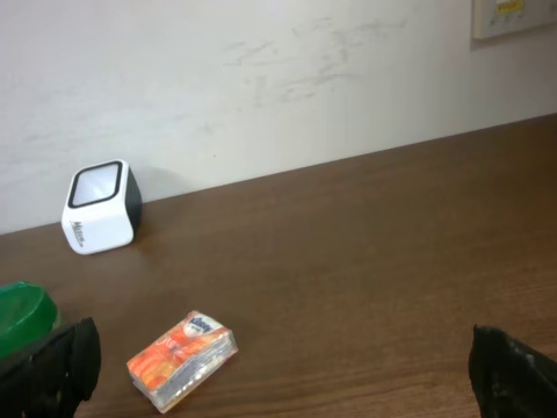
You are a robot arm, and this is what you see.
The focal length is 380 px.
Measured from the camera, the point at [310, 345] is thirty-one centimetres away.
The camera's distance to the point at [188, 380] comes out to twenty-nine centimetres.
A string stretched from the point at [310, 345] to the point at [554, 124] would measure fifty-four centimetres.
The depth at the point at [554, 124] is fifty-eight centimetres.
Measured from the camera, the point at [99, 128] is fifty-nine centimetres away.
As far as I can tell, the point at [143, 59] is fifty-four centimetres from the camera.
